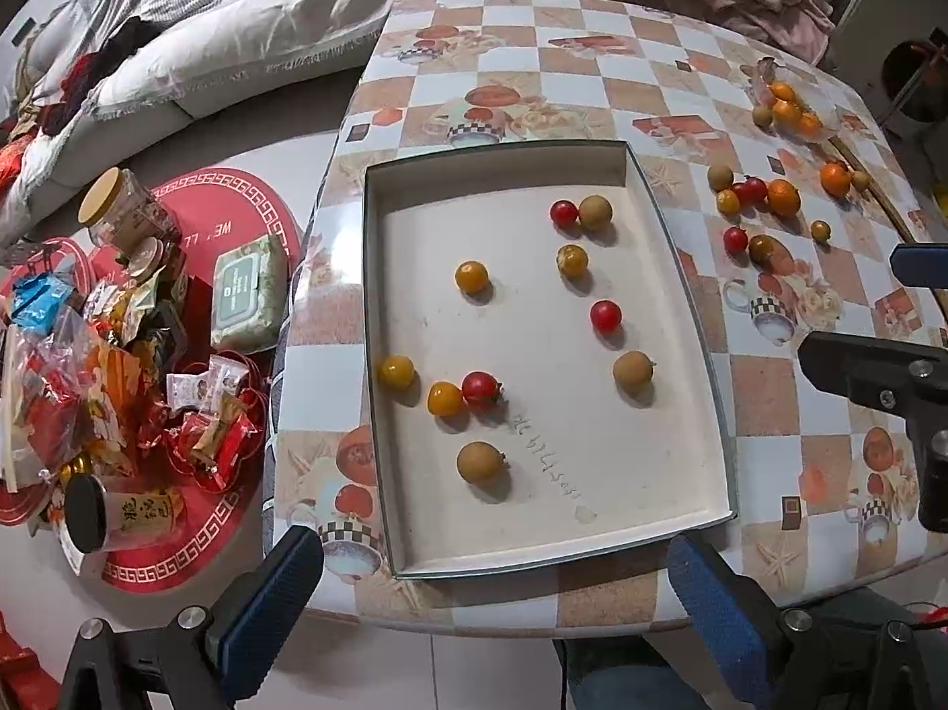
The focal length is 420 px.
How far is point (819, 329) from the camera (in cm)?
27.4
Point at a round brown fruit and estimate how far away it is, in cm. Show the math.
Position in the image: (479, 462)
Edge pixels: (463, 447), (494, 478)
Span in the image = sqrt((494 - 463)^2 + (478 - 447)^2) = 44 px
True span: about 2.5 cm
Distance from the camera = focal length * true span / span in the image = 420 * 2.5 / 44 = 23.9 cm
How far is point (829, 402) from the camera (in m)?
0.264
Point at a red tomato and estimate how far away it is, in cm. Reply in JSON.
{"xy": [606, 316], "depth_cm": 25.5}
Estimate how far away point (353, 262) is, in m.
0.291
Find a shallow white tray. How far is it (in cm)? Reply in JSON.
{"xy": [632, 474], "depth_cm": 25.4}
